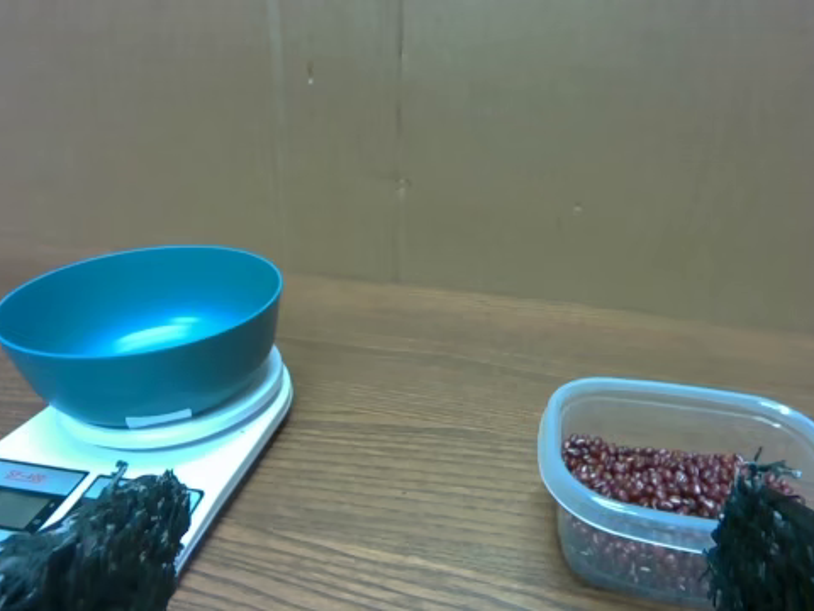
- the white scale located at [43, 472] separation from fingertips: 33.7 centimetres
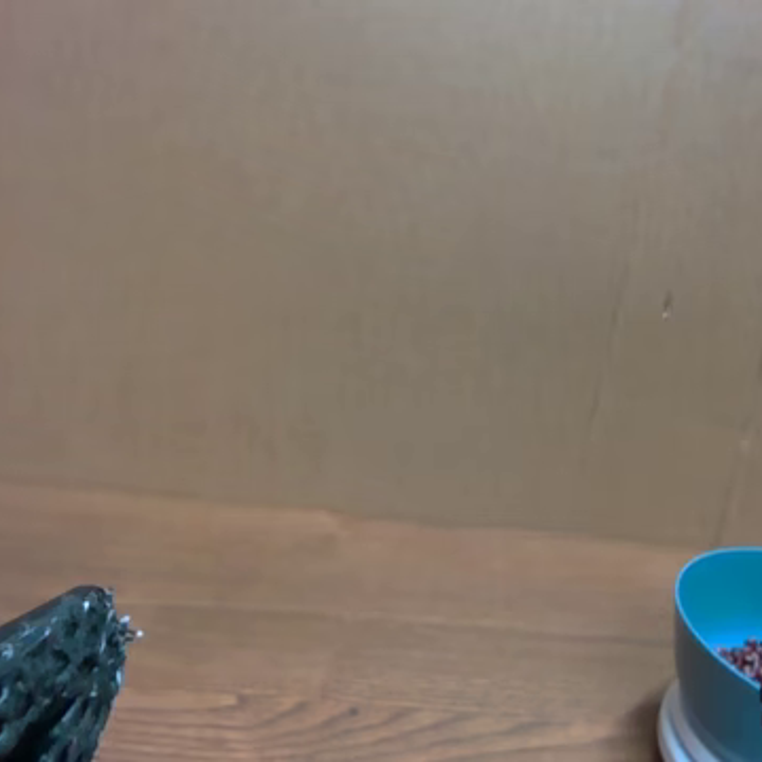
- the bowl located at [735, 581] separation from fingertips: 38.6 centimetres
